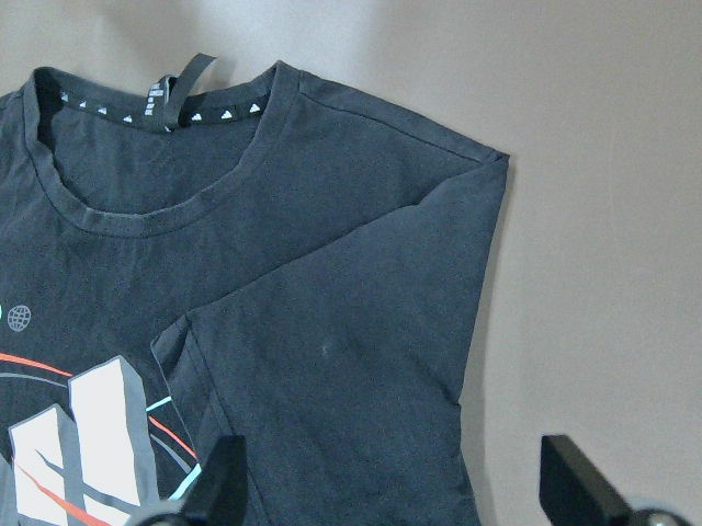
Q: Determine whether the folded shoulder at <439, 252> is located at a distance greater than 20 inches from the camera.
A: No
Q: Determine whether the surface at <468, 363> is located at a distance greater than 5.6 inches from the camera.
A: Yes
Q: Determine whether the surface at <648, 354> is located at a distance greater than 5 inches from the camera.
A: Yes
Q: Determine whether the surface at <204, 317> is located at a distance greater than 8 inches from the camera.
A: Yes
